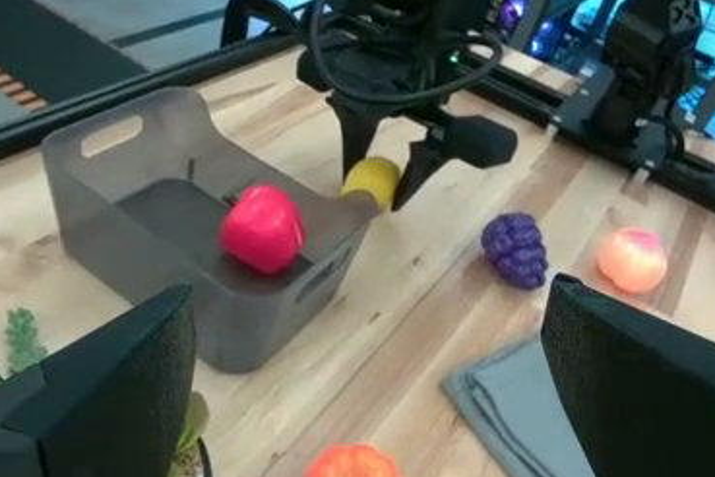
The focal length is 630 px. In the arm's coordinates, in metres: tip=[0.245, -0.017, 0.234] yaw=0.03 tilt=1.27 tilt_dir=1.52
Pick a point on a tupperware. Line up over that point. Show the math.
Tupperware: at (126, 163)
Spot straight below the gripper: below the image
Offset right in the image: about -0.098 m
Offset up in the image: about 0.323 m
Image right, in the arm's axes = (cos(yaw), sin(yaw)) = (cos(0.03), sin(0.03)) = (1.000, 0.030)
Image up, in the arm's axes = (-sin(yaw), cos(yaw)) = (-0.030, 1.000)
Move = offset right * image right + offset up * image up = -0.098 * (1.000, 0.030) + 0.323 * (-0.030, 1.000) = (-0.108, 0.320) m
Goal = tip + move = (0.245, -0.017) + (-0.108, 0.320) = (0.137, 0.303) m
Length of the move = sqrt((-0.108)^2 + 0.320^2) = 0.338 m
Already lined up (within 0.02 m)? 0.338 >= 0.02, so no
